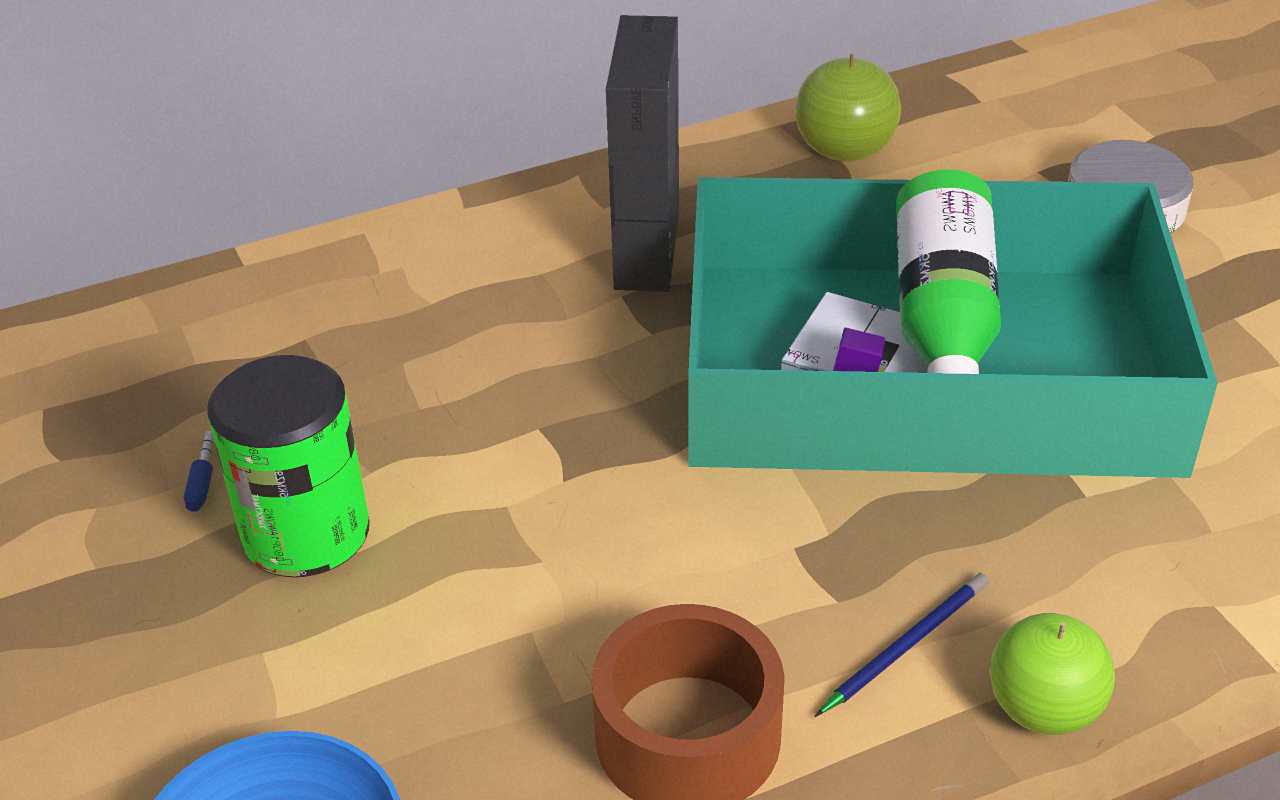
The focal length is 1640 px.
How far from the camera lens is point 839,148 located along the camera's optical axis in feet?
3.953

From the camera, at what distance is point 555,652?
890 millimetres

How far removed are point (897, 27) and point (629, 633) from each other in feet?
6.544

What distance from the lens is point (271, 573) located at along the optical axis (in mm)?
932

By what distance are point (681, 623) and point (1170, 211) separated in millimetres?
516

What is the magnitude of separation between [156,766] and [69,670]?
0.289 ft

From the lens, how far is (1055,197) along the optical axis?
108.4 cm

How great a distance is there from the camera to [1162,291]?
1.035 meters

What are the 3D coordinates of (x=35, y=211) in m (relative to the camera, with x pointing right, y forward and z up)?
(-0.853, 2.313, 0.266)

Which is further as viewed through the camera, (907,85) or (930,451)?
(907,85)

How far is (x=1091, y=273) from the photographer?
44.26 inches

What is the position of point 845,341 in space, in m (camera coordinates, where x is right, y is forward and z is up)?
(0.123, 0.982, 0.035)

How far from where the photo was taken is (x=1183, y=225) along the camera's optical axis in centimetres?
116.8

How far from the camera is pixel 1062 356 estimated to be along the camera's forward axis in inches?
41.73

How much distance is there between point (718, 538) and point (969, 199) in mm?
266

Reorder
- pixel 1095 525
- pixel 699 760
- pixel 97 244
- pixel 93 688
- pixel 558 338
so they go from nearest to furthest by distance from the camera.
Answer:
1. pixel 699 760
2. pixel 93 688
3. pixel 1095 525
4. pixel 558 338
5. pixel 97 244

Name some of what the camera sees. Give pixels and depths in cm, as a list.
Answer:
- pen (905, 642): 88.0 cm
- bottle (947, 269): 98.3 cm

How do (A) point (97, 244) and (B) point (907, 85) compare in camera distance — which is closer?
(B) point (907, 85)
